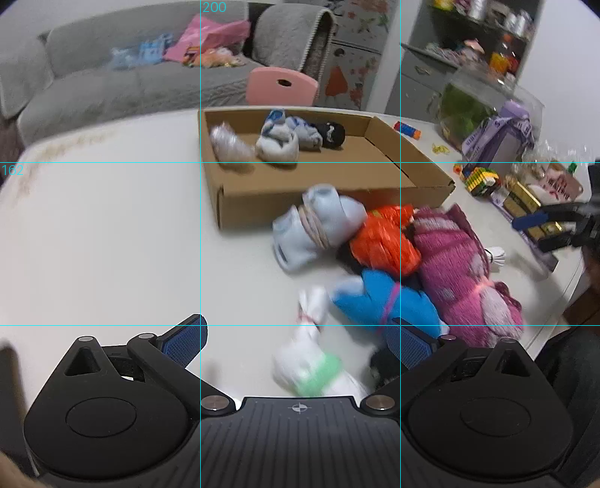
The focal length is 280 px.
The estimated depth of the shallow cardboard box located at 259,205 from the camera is 10.1 in.
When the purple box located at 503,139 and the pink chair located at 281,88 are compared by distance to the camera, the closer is the purple box.
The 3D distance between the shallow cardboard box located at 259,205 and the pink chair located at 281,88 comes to 32.5 in.
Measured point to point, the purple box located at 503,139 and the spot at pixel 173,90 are 42.4 in apart.
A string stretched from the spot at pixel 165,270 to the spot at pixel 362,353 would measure 7.1 in.
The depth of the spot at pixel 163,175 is 12.5 in.
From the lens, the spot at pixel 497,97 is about 17.8 in away.
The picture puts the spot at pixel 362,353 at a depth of 8.3 in.
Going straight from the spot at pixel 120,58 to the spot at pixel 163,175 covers 45.2 in.
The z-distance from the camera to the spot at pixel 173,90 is 34.2 in.
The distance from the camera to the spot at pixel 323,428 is 2.0 in.
